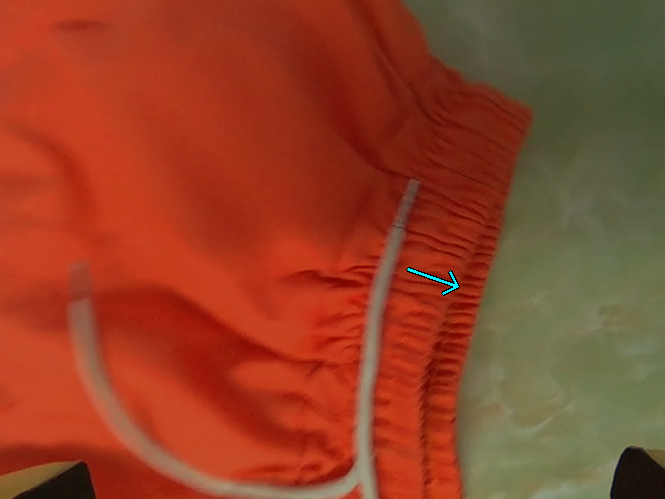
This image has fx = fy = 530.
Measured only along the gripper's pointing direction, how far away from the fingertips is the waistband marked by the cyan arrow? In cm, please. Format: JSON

{"estimate_cm": 9.9}

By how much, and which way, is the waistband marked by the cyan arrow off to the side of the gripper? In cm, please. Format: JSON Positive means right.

{"right_cm": 3.8}

